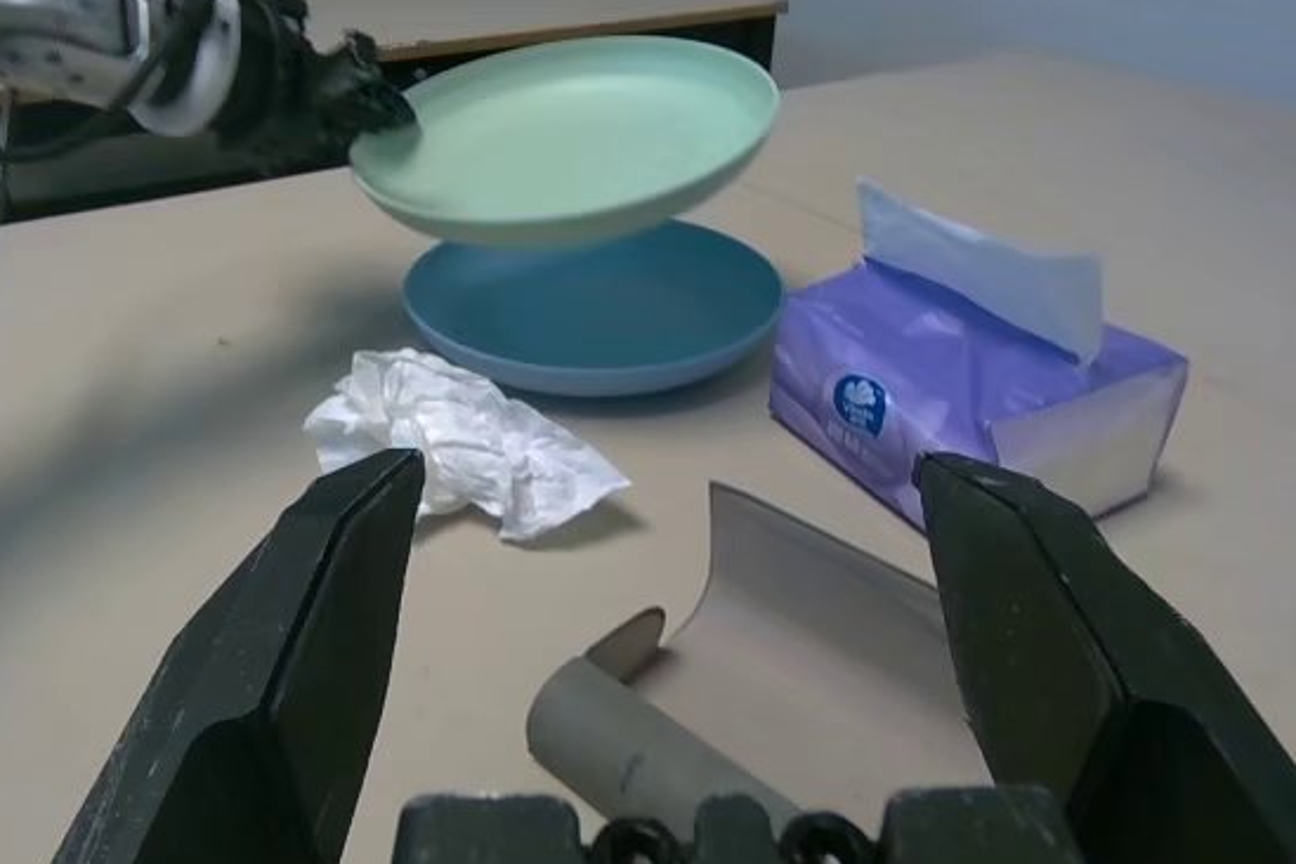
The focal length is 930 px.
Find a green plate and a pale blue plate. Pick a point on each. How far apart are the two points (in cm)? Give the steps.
Green plate: pixel (584, 140), depth: about 45.5 cm
Pale blue plate: pixel (645, 312), depth: about 48.0 cm
Difference in the image plane: about 8.8 cm
Depth difference = 48.0 - 45.5 = 2.5 cm
Straight-line distance = sqrt(difference in the image plane^2 + depth difference^2) = sqrt(8.8^2 + 2.5^2) = 9.1 cm
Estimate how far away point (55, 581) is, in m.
0.307
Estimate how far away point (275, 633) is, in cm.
8.4
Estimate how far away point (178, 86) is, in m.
0.346
